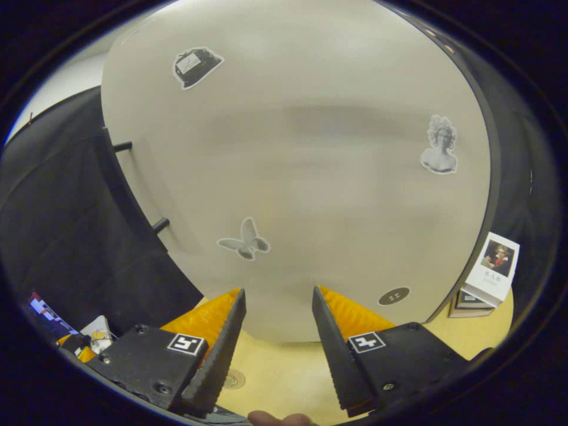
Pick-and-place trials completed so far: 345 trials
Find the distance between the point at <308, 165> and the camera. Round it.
10 cm
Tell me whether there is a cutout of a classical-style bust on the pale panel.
Yes, there is.
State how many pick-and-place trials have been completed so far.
So far, 345 trials have been completed.
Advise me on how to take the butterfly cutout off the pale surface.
Lift it gently by an edge.
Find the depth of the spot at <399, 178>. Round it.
10 cm
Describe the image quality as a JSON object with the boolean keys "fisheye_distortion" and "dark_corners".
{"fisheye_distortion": true, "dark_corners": true}
